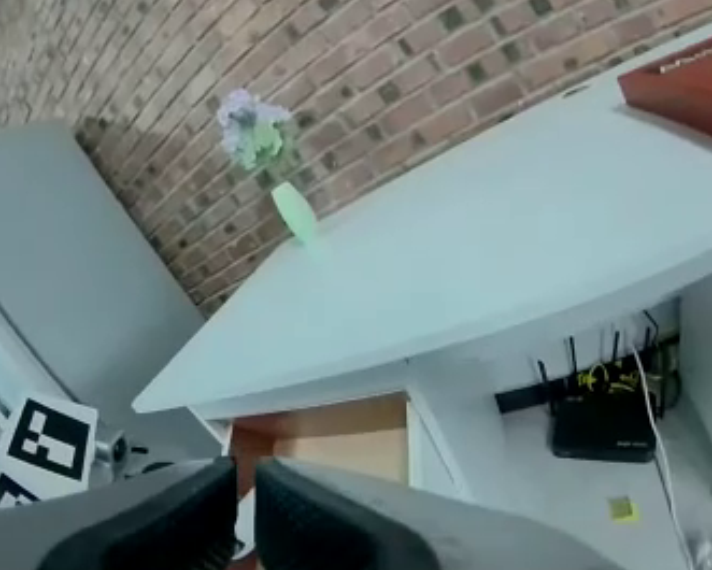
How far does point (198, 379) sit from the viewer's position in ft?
1.134

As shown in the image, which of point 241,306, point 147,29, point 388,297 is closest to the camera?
point 388,297

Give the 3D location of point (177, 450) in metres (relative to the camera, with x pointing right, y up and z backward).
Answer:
(-0.475, -0.481, -0.757)

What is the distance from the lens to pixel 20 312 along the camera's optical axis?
0.472 m

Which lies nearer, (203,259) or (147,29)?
(147,29)

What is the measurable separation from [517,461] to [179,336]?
106.7 cm

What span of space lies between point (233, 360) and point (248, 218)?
0.645m

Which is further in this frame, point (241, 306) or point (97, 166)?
point (97, 166)

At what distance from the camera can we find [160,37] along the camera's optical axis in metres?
0.654

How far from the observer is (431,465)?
33.8cm

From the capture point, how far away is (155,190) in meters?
0.888

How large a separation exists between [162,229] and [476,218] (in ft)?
3.243

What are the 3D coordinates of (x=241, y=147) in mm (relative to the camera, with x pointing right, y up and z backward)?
(-219, 287, -608)

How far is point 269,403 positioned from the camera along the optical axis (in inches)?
15.44

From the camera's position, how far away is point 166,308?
2.934 ft

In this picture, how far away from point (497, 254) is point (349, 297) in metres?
0.149

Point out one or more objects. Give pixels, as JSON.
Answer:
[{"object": "router", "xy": [605, 420]}]

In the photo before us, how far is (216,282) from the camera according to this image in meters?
1.034
